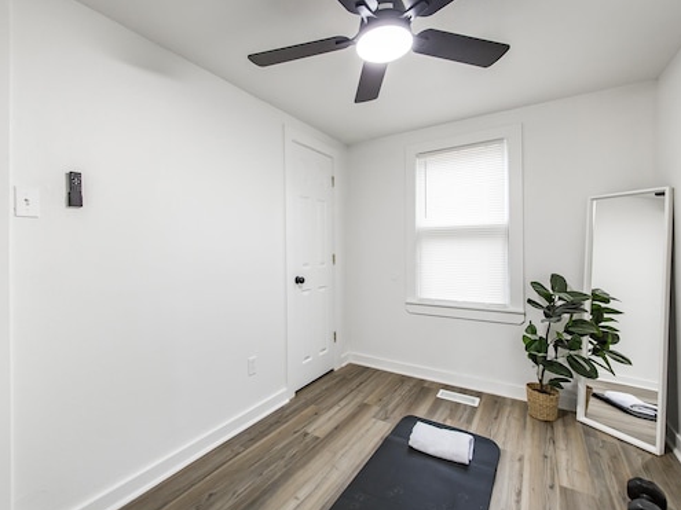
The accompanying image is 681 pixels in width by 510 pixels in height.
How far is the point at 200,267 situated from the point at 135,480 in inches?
45.8

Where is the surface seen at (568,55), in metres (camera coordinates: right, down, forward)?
(1.36, -1.20, 2.02)

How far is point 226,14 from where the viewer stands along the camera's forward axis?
1561mm

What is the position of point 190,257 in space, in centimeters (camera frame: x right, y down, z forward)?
(-93, 2, 198)

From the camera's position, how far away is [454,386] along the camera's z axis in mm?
3058

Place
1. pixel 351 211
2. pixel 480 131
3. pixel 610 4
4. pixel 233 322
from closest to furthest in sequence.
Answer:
pixel 610 4, pixel 233 322, pixel 480 131, pixel 351 211

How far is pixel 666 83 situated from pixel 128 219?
338 centimetres

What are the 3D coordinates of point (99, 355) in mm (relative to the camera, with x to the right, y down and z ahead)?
(-1175, 487, 1554)

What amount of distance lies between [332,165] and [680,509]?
322 centimetres

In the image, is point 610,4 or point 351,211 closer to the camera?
point 610,4

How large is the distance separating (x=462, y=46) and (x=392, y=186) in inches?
75.9

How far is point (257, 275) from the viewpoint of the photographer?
2.48 metres

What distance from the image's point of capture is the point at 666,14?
1676 millimetres

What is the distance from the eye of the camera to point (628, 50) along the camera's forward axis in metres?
1.98

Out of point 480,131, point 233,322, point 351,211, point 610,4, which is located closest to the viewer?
point 610,4

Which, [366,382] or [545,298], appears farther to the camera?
[366,382]

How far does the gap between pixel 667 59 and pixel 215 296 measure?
3201 mm

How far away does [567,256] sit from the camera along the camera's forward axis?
2.65 meters

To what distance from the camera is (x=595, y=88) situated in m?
2.48

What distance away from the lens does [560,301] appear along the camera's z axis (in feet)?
8.79

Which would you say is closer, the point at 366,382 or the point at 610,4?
the point at 610,4

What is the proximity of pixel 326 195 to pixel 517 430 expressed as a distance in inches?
96.9

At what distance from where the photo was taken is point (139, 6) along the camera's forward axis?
149 centimetres
